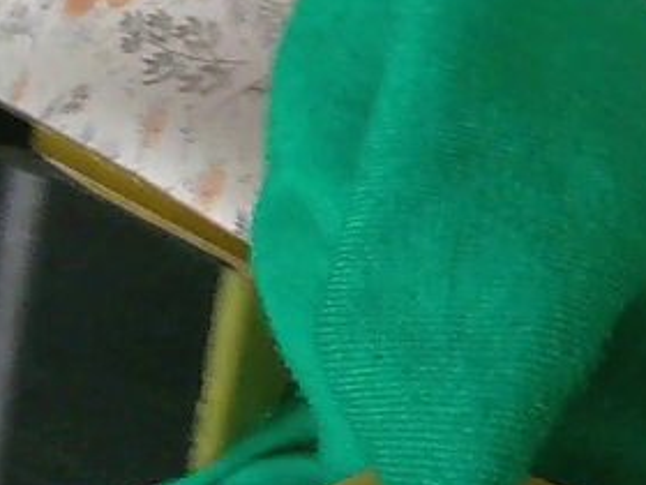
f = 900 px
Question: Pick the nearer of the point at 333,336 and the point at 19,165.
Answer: the point at 333,336

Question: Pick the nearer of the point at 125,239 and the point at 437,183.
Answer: the point at 437,183

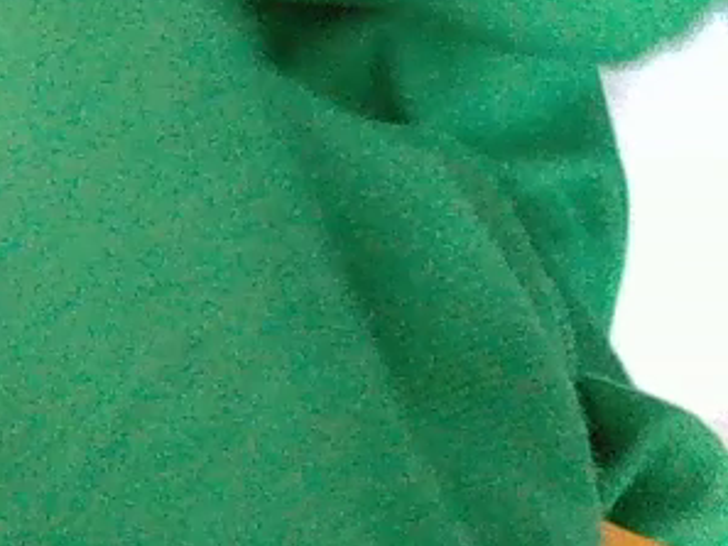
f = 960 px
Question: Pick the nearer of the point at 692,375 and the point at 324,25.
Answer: the point at 324,25

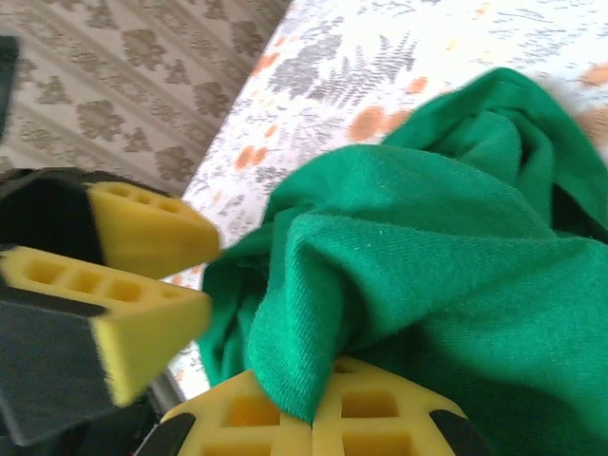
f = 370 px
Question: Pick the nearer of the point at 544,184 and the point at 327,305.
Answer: the point at 327,305

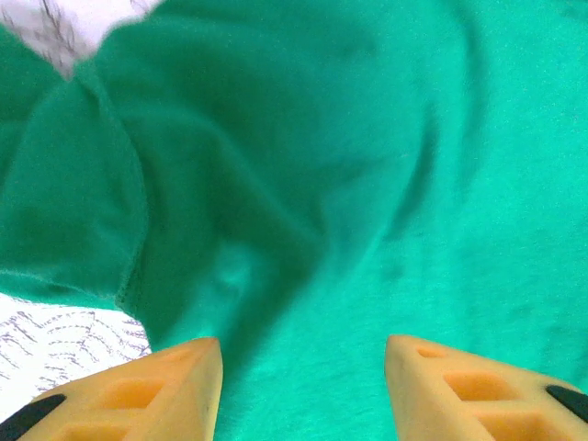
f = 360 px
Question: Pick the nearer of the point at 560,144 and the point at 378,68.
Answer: the point at 378,68

